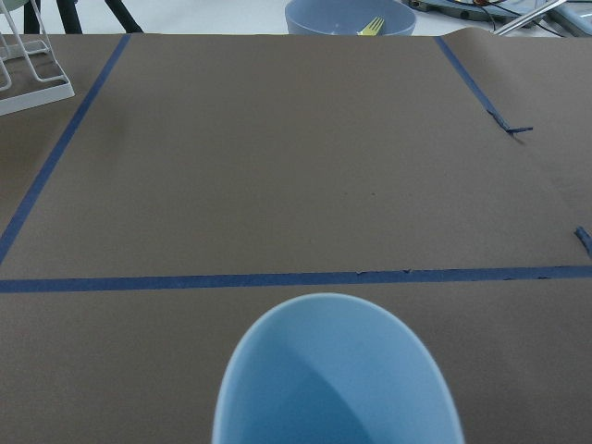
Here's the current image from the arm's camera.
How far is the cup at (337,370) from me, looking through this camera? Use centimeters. 16.6
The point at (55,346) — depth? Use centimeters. 23.6
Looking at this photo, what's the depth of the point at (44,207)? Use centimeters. 31.3
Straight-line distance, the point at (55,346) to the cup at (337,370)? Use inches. 6.4
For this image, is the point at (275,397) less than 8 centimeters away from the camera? nope
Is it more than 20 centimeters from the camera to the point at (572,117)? yep
